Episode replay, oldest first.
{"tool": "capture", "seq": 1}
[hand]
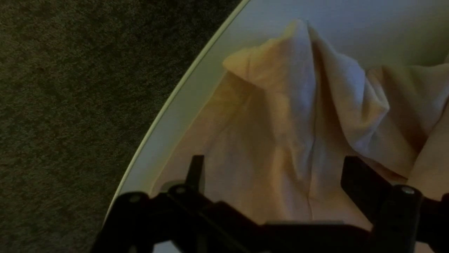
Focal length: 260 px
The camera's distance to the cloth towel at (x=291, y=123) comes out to seventeen centimetres.
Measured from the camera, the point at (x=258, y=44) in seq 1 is seventeen centimetres away.
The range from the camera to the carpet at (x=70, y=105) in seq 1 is ninety-two centimetres.
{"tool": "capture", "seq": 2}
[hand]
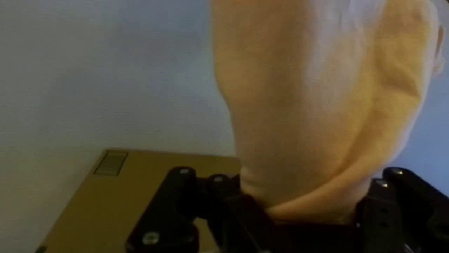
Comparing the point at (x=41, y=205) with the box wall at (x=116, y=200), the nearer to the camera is the box wall at (x=116, y=200).
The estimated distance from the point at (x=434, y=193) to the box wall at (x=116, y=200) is thirty-six centimetres.
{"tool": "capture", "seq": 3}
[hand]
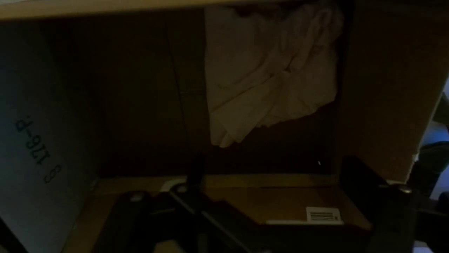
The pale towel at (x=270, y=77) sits forty-three centimetres from the camera.
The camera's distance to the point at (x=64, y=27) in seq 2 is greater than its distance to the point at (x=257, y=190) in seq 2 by thirty centimetres.
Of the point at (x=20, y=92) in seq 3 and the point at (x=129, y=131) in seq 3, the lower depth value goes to the point at (x=20, y=92) in seq 3.
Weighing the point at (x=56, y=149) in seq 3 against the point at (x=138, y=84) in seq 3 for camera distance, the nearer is the point at (x=56, y=149) in seq 3.
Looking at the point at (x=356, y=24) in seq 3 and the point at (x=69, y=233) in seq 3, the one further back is the point at (x=69, y=233) in seq 3.
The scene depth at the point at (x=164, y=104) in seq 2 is forty-six centimetres.
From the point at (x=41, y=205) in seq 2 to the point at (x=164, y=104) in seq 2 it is thirty-five centimetres.
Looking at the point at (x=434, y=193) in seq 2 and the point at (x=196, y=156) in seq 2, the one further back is the point at (x=196, y=156) in seq 2.
